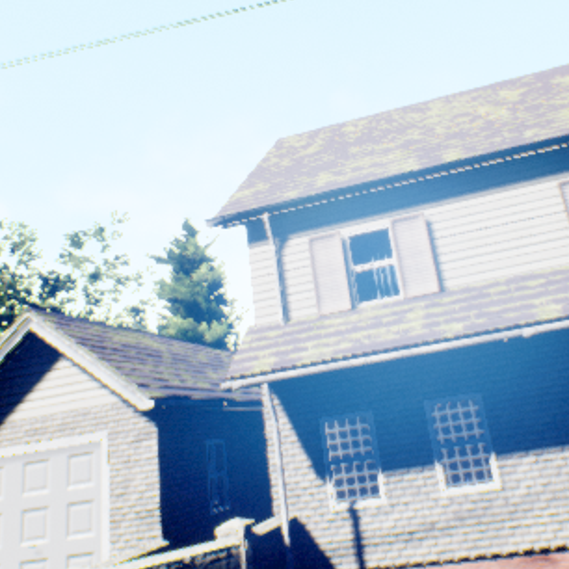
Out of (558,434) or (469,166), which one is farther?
(469,166)

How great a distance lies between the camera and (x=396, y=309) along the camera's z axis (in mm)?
11179

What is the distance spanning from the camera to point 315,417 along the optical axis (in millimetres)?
11655

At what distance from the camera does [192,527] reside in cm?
1338

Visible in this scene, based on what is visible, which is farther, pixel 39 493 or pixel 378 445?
pixel 39 493

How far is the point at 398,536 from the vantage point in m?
10.8

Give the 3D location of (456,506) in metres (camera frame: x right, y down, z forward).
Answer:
(3.02, 3.75, 10.52)

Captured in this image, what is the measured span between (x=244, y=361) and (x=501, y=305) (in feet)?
15.5

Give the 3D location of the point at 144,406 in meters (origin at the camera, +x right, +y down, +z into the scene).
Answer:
(-2.66, 2.28, 12.33)

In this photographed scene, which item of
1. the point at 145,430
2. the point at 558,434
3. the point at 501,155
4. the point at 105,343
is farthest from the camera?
the point at 105,343

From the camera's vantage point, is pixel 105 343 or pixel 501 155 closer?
pixel 501 155

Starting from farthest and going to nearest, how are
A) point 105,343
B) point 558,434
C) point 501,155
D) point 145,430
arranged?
point 105,343
point 145,430
point 501,155
point 558,434

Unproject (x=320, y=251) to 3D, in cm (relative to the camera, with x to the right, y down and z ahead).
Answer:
(79, -72, 1211)

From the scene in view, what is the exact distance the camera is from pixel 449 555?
10.4m

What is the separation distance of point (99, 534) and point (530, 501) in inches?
324

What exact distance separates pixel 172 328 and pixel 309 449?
60.3 feet

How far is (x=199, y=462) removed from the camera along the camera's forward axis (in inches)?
557

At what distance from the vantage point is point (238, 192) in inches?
561

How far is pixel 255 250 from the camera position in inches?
502

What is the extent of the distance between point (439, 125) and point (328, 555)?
977 cm

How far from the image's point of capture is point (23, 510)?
1344 centimetres

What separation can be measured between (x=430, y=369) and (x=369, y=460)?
210 cm

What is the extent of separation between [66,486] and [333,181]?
8.32 m
